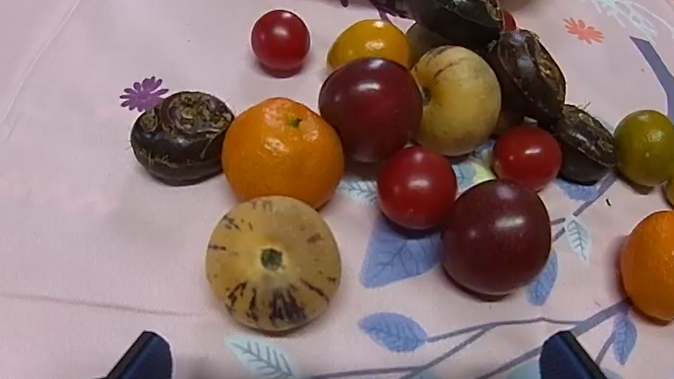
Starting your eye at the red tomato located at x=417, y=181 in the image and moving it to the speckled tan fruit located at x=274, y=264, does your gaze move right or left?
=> left
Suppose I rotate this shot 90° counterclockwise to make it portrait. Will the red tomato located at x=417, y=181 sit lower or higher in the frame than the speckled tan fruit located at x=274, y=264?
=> higher
